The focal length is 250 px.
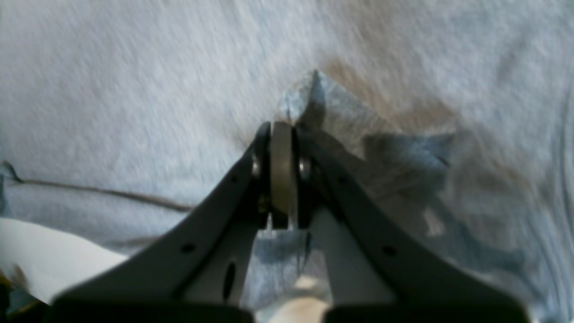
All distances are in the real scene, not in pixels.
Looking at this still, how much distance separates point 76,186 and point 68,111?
8.8 centimetres

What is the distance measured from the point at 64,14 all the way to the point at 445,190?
0.357 meters

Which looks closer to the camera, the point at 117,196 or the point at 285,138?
the point at 285,138

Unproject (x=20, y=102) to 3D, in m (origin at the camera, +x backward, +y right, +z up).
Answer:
(-0.281, -0.312, 0.070)

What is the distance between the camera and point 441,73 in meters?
0.147

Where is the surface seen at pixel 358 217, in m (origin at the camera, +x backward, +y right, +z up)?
(-0.067, 0.019, -0.015)

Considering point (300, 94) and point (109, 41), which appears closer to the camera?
point (300, 94)

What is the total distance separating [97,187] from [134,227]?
6.6cm

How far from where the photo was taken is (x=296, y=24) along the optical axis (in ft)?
0.549

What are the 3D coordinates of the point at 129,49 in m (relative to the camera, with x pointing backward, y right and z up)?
(-0.215, -0.139, 0.100)

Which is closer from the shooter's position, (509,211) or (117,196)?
(509,211)

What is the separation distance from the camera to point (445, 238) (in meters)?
0.151

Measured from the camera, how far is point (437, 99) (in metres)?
0.146

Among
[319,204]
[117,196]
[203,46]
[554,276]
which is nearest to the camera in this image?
[319,204]

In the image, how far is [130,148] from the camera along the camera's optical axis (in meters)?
0.246

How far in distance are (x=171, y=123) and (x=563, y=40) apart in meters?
0.270

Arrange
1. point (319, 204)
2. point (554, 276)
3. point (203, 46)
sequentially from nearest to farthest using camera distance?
point (319, 204) → point (554, 276) → point (203, 46)

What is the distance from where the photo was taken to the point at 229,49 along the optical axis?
18.6cm

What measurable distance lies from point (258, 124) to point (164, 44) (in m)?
0.105

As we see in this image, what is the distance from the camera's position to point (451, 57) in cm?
14.4

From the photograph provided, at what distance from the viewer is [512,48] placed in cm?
13.4

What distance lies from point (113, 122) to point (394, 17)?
26.4 cm

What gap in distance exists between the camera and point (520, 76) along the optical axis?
0.135m
